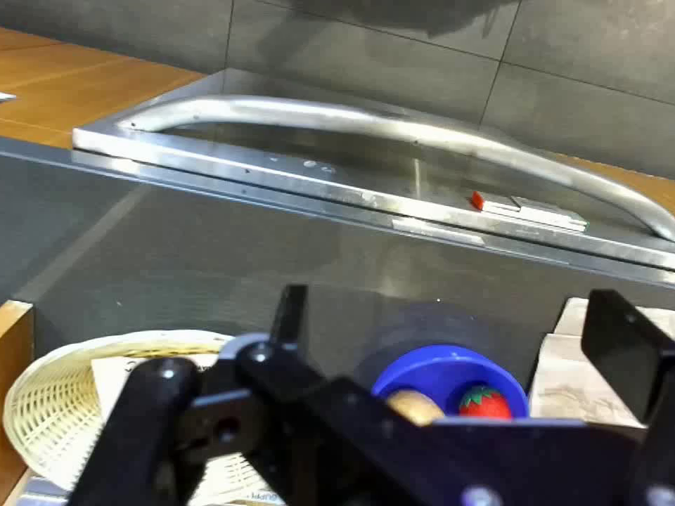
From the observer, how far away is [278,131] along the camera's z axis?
49.8cm

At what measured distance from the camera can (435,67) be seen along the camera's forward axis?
1178 millimetres

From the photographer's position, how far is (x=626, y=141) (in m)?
1.248

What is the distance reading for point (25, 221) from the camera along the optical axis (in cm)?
38.8

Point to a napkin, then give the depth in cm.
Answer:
[564, 393], 46.0 cm

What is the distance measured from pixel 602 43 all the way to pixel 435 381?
1.063m

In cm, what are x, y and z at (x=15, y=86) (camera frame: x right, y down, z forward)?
(-40.8, -21.2, 66.9)

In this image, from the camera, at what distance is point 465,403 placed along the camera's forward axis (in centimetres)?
43.9

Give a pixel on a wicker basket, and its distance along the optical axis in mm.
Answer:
(51, 411), 427 mm

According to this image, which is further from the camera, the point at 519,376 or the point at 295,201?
the point at 519,376

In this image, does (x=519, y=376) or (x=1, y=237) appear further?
(x=519, y=376)

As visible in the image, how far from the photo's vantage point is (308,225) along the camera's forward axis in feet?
1.287

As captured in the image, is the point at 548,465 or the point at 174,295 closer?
the point at 548,465

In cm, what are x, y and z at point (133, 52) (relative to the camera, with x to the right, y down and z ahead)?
(-45.0, -44.5, 115.9)

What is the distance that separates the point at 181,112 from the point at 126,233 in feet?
0.393

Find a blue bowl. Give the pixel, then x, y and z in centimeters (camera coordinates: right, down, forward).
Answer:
[418, 368], at (6.5, 9.4, 41.6)

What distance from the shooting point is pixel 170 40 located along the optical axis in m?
1.148

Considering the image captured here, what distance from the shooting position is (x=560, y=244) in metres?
0.445

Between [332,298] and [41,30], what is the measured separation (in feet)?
3.578

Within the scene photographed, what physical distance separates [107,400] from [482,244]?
0.336 meters
